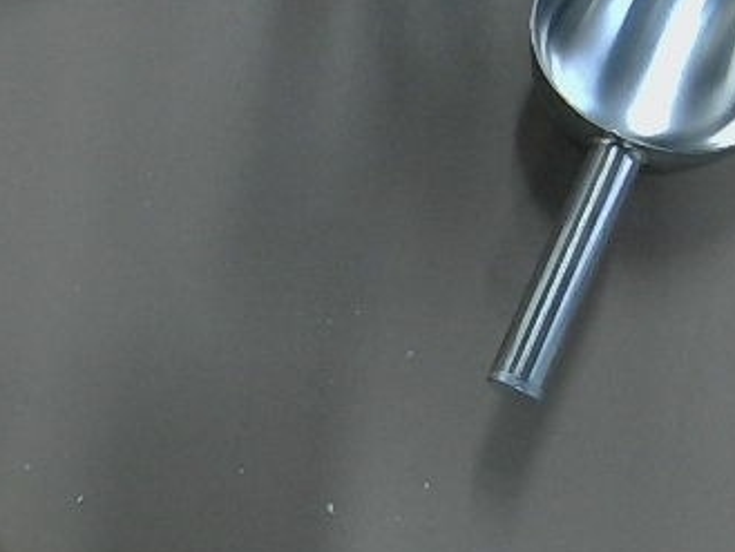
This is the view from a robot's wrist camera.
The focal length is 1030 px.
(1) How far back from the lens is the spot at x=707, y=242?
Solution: 41.0 cm
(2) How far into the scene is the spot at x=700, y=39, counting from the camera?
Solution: 40.0 cm
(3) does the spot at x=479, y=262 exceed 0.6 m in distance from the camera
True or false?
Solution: false
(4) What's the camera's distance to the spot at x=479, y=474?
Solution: 39.8 cm
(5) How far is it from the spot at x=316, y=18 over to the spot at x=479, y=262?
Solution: 12.1 cm
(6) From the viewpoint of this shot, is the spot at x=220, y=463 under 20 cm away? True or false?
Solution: false
